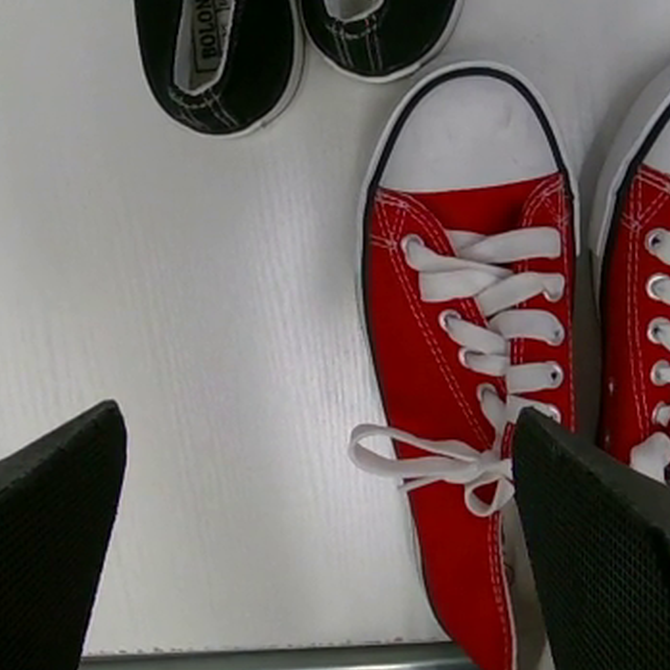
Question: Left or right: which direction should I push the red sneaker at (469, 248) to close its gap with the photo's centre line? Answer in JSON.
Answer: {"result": "left"}

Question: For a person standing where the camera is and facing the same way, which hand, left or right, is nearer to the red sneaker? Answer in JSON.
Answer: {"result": "right"}

